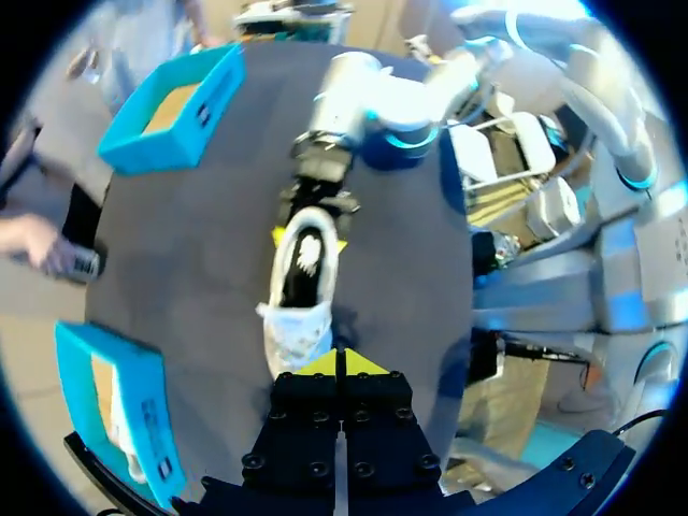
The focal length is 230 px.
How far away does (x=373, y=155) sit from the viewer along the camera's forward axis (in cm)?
47.2

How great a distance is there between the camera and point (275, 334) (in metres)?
0.298

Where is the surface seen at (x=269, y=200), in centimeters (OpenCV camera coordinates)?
(-14.3, -12.2, 41.8)

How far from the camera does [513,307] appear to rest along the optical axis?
1.864 feet

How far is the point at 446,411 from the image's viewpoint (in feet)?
1.253

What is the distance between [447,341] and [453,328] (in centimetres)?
2.9

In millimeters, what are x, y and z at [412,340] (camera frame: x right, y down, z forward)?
(134, 148, 405)

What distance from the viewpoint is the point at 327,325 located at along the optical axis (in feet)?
1.030

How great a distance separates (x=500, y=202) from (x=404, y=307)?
1.698 m

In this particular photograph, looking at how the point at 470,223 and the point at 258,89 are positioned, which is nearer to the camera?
the point at 258,89

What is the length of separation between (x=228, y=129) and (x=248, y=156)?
12.1cm

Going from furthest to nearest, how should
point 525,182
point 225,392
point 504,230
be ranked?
1. point 525,182
2. point 504,230
3. point 225,392

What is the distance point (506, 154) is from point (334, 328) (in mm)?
2436

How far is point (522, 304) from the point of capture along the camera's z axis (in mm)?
527

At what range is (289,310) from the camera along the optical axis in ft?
0.968

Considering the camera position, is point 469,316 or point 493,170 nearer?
point 469,316

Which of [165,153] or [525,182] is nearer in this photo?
[165,153]

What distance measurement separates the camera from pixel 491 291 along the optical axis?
2.241ft

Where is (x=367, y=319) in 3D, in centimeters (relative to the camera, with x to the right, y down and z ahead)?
(4.5, 10.3, 40.1)

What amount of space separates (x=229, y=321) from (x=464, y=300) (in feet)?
1.553

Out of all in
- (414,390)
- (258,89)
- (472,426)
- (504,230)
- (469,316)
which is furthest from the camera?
(504,230)

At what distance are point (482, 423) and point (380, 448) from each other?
1.835m

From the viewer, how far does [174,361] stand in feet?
1.073
